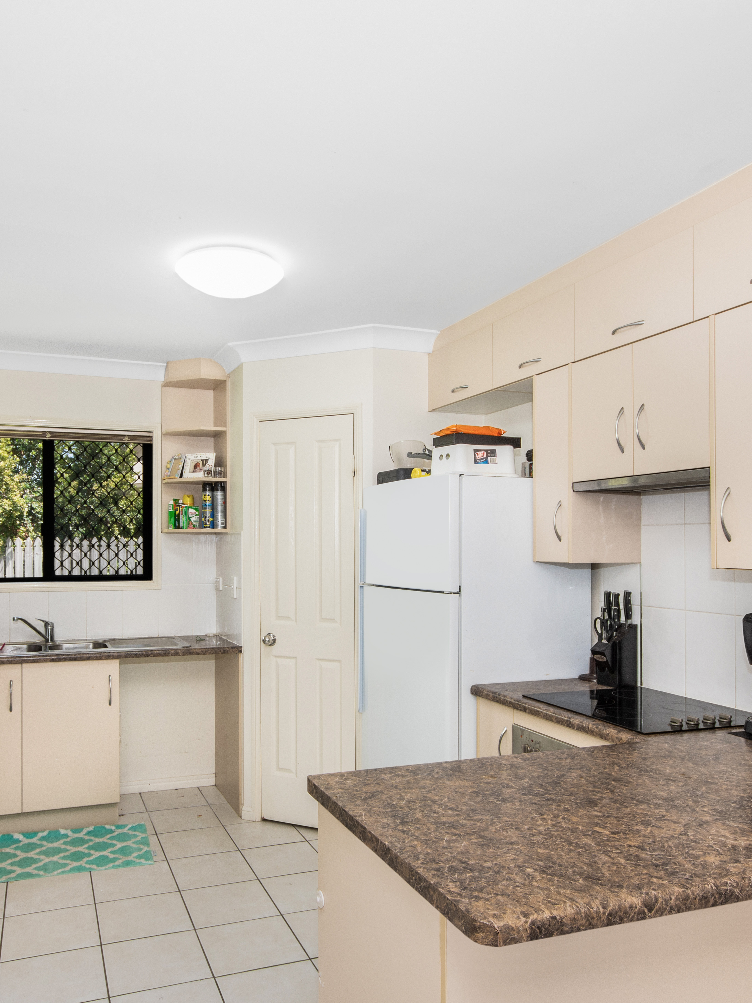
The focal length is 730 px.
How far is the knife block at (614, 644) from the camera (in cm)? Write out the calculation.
Endpoints: (613, 592), (613, 686)
Real span ≈ 36.4 cm
Span in pixels = 686 − 592 = 94 px
Distance = focal length × real span / span in pixels = 730 × 36.4 / 94 = 282.7 cm
